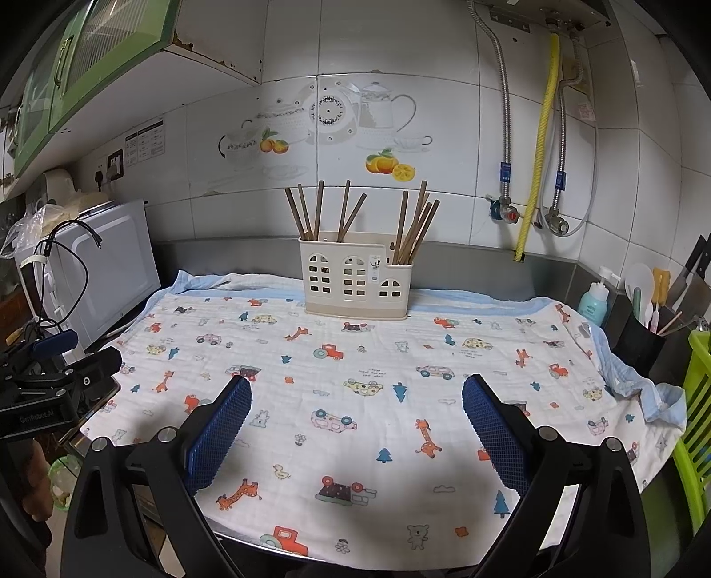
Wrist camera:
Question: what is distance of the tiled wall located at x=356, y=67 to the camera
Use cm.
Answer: roughly 39.4 cm

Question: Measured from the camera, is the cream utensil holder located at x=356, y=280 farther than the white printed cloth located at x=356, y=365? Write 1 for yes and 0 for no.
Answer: 1

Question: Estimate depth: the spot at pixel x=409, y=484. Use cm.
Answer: roughly 22.7 cm

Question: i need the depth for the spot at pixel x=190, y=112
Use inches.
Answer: roughly 17.4 in

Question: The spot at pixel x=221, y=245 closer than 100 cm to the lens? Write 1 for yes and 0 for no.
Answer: 1

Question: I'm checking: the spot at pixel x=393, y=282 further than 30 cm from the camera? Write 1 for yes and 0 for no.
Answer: 1

